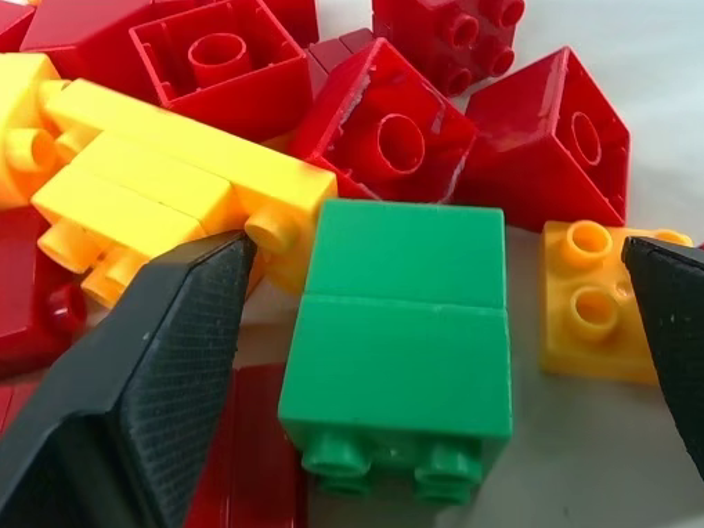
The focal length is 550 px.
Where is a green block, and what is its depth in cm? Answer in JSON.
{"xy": [401, 350], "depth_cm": 8.1}
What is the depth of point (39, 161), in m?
0.11
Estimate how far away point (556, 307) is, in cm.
10.7
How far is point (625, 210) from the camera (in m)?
0.13
